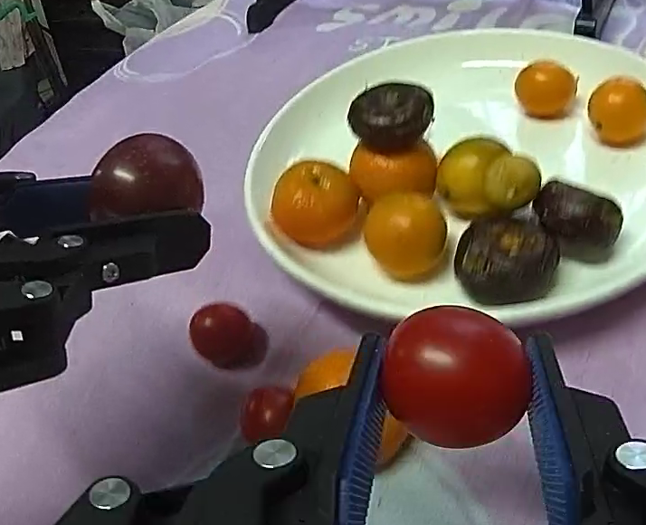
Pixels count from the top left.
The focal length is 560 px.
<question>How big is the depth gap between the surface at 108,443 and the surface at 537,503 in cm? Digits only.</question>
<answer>7.2</answer>
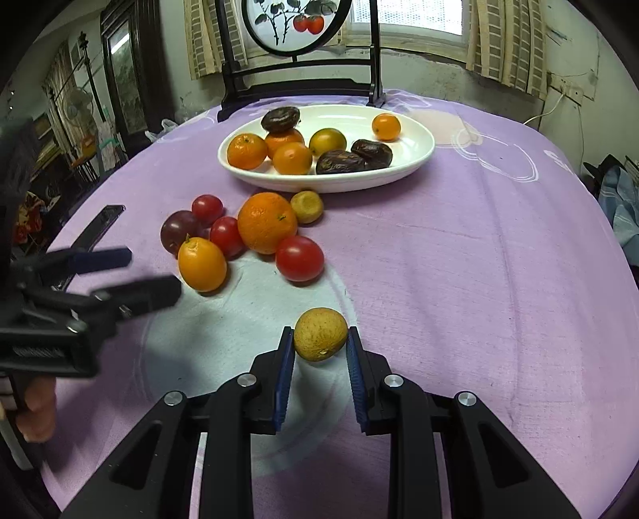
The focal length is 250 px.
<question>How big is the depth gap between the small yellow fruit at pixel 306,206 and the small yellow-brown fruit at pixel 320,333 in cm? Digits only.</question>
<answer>7.8</answer>
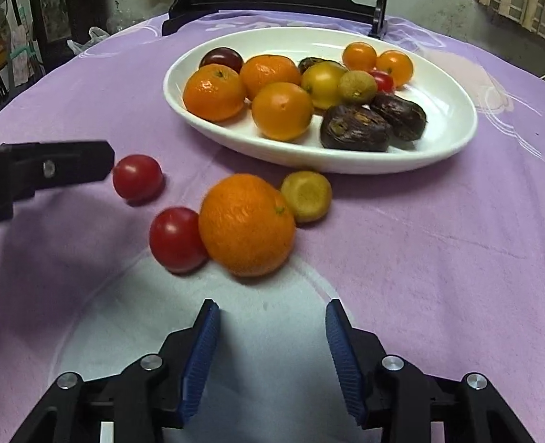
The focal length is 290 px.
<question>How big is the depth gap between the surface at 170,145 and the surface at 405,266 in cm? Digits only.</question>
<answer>6.1</answer>
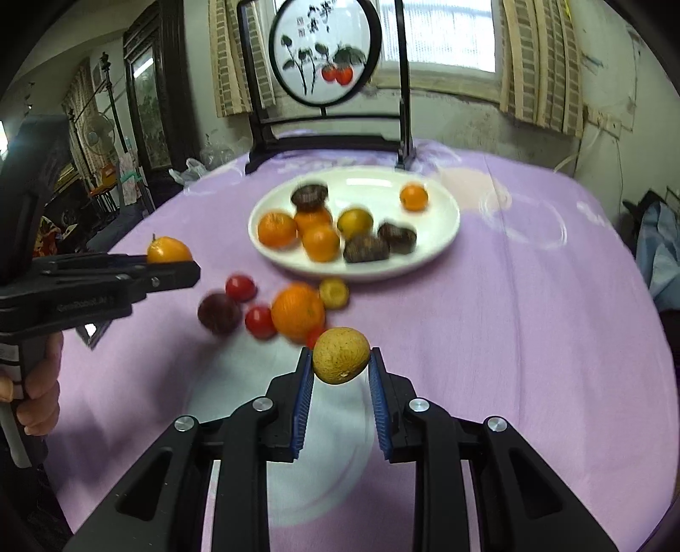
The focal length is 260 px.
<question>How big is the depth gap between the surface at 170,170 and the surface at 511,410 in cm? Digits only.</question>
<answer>89.4</answer>
